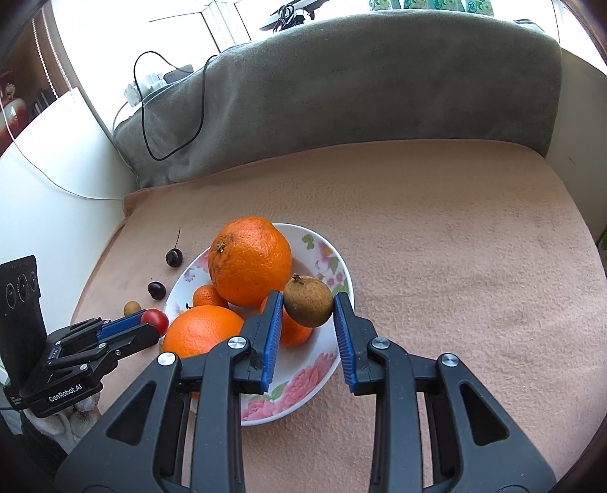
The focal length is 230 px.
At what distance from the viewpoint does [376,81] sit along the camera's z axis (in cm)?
21.5

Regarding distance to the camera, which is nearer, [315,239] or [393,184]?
[315,239]

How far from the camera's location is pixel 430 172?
23.2 centimetres

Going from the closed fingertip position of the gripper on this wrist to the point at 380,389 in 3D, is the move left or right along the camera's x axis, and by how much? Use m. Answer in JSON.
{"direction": "right", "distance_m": 0.023}

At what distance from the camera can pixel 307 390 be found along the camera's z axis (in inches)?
4.61

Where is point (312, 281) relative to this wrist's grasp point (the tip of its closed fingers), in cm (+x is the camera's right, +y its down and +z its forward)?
(0.2, -1.5, -0.9)

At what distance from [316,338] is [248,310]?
2.68 inches

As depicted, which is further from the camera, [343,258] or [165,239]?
[165,239]

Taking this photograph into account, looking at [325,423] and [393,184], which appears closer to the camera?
[325,423]

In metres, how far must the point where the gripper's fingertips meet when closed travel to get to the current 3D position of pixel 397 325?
0.073

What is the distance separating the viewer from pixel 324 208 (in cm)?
25.6

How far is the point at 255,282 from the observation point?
0.163 m

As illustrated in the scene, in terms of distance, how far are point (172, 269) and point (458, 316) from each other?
32.7cm

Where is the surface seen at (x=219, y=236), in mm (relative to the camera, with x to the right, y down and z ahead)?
(-70, -3, 183)

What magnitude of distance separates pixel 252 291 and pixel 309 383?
0.077 meters

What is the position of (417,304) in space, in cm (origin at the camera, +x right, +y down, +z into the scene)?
(8.3, 4.8, 15.7)

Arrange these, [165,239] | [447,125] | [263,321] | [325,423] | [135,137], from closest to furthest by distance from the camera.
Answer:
[263,321], [325,423], [447,125], [165,239], [135,137]

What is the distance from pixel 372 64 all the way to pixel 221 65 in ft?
0.643

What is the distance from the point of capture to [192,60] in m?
0.664

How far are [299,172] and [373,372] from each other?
280mm

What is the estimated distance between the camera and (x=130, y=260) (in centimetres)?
34.2

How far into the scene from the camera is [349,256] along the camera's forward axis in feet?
0.677

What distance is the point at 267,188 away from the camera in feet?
1.043

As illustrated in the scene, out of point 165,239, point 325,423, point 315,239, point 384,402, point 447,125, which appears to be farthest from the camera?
point 165,239

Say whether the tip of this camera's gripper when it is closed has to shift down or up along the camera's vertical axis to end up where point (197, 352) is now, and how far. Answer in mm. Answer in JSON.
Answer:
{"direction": "down", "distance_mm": 28}

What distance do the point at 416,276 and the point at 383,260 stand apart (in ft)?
0.106

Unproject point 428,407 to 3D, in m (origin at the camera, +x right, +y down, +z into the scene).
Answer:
(0.045, 0.062, 0.061)
